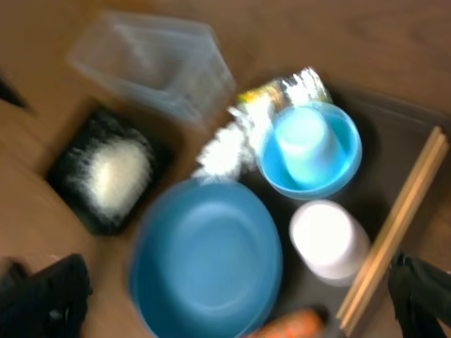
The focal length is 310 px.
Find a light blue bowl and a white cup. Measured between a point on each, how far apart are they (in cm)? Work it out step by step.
Light blue bowl: at (273, 168), depth ≈ 37.3 cm
White cup: at (330, 238), depth ≈ 26.8 cm
Offset across the image ≈ 7.1 cm
Depth offset = 37.3 - 26.8 = 10.5 cm
Distance = √(offset across the image² + depth offset²) = √(7.1² + 10.5²) = 12.7 cm
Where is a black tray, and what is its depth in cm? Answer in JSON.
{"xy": [396, 123], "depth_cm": 36.5}
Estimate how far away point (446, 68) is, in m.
0.37
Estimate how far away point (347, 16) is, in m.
0.46
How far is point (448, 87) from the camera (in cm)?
35.8
